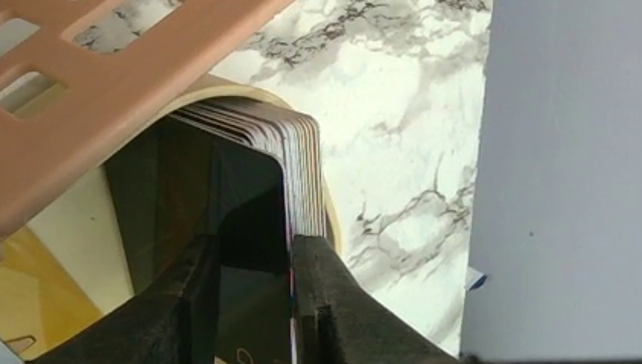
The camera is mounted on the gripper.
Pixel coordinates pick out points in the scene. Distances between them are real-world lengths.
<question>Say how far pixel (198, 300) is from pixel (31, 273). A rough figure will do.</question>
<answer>8 cm</answer>
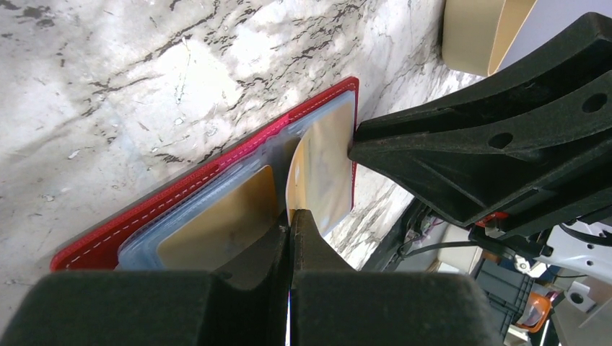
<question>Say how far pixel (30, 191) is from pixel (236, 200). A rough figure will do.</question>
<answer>7 cm</answer>
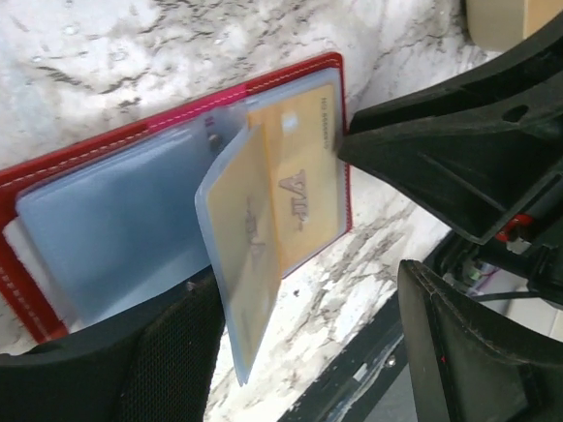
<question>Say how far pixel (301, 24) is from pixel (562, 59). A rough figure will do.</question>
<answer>11 cm</answer>
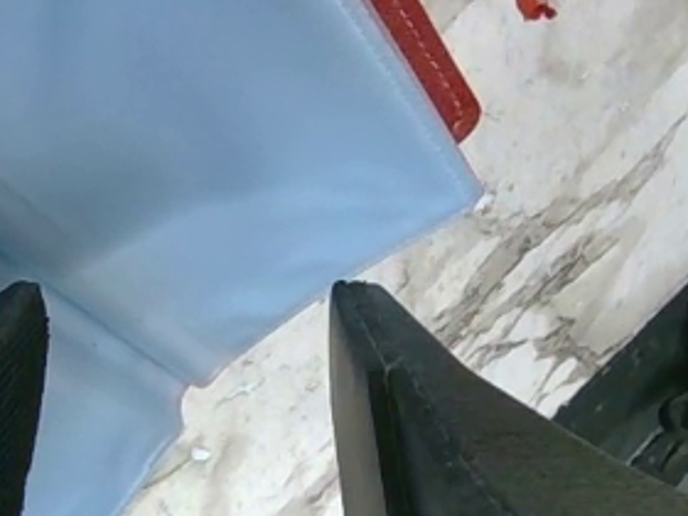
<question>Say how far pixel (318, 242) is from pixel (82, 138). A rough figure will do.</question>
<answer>5 cm</answer>
